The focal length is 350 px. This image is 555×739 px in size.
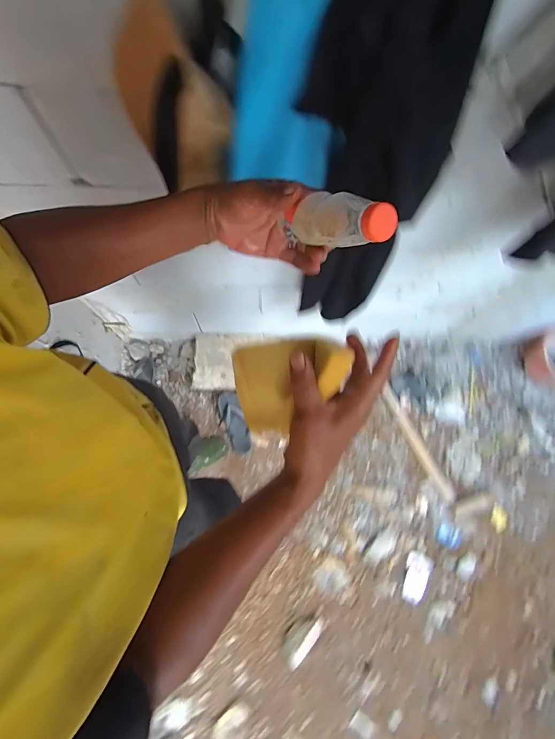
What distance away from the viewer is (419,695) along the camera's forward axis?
109.1 cm

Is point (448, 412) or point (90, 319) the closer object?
point (90, 319)

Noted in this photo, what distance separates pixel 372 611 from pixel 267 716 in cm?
45.9

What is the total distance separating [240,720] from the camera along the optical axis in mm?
1109

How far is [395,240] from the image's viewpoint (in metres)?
0.88

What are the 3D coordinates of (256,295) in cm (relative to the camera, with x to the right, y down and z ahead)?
(-7.0, -24.6, 114.7)

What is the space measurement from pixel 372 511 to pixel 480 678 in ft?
1.94

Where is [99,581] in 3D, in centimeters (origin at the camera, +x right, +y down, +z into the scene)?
(-12.6, 15.0, 24.5)

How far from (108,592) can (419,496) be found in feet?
4.25

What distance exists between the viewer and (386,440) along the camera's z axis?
135.1 cm

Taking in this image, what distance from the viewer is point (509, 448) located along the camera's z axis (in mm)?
1421

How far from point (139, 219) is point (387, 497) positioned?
125.3 cm

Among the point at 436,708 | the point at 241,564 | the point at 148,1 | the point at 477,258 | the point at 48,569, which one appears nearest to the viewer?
the point at 48,569

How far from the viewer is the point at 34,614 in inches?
7.54

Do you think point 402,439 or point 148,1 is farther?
point 402,439

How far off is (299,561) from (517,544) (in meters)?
0.82

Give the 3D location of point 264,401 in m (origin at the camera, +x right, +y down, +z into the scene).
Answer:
(-0.015, 0.035, 0.389)

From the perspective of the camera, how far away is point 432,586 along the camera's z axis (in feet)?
4.10

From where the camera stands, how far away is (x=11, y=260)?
1.017ft

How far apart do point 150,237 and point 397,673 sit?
145.3 cm

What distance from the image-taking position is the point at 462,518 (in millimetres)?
1309

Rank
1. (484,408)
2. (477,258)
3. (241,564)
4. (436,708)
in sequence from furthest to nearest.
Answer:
(484,408) > (436,708) > (477,258) > (241,564)

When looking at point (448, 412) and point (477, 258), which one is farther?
point (448, 412)
